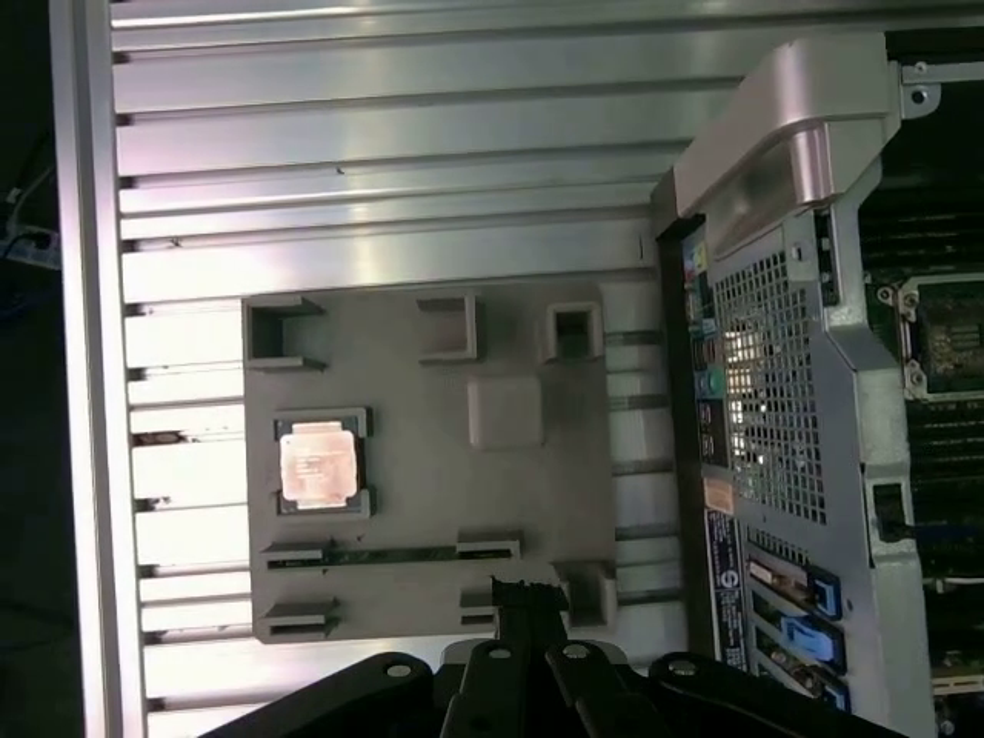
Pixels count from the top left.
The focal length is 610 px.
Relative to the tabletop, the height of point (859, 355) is 6.4 in.
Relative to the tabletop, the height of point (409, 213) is 0.0 in.
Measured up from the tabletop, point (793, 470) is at 4.7 in.
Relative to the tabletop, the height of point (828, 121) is 6.5 in.
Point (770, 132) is 6.2 in above the tabletop.
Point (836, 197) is 6.2 in above the tabletop.
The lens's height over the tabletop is 14.7 in.
